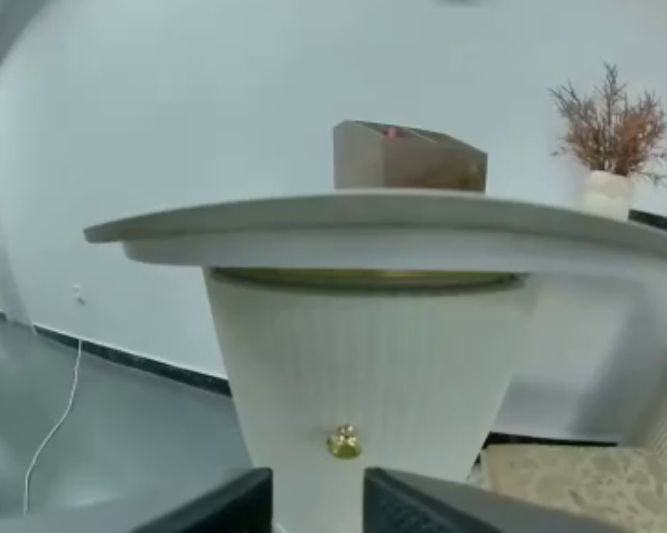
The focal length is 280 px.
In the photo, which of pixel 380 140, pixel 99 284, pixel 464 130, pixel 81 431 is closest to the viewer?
pixel 380 140

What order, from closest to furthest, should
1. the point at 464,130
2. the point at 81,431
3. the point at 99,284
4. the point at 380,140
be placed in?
the point at 380,140, the point at 464,130, the point at 81,431, the point at 99,284

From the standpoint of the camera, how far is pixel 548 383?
656 millimetres

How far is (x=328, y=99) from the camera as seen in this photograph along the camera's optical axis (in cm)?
67.1

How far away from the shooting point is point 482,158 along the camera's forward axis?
425mm

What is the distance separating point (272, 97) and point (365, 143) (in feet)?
1.504

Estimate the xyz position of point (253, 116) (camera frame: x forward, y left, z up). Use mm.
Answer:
(731, 210, 422)

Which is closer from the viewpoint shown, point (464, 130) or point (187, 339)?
point (464, 130)

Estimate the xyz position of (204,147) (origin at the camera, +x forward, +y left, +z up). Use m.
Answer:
(0.792, 0.381, 0.377)

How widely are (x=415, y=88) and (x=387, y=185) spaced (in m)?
0.404

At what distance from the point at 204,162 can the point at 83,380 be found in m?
1.212

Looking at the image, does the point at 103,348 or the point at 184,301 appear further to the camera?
the point at 103,348

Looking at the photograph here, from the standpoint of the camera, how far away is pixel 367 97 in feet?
2.123

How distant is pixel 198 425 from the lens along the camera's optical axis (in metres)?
0.827

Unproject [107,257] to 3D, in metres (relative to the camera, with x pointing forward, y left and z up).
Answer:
(1.011, 0.982, 0.088)

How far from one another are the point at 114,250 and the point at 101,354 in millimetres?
681

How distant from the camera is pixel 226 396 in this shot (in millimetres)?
984

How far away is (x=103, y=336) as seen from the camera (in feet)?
3.789

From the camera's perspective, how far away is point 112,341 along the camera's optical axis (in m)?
1.142

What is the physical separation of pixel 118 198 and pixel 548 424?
68.75 inches

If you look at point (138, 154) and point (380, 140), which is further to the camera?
point (138, 154)

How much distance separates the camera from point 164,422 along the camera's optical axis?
0.817m

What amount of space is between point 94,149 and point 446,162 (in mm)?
1299
